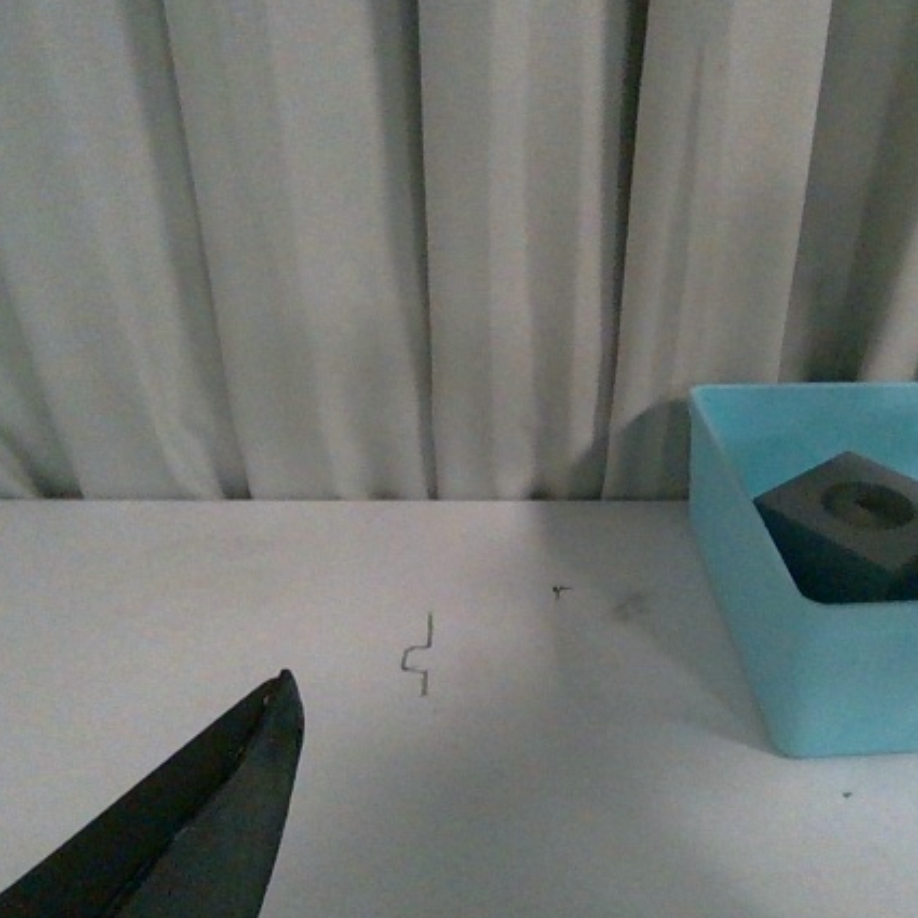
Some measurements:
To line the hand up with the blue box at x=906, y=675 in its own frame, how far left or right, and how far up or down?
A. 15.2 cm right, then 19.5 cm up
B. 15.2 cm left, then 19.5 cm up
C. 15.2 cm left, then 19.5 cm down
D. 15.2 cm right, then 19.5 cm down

D

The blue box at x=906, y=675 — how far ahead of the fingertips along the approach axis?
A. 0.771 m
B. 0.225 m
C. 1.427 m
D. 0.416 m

B

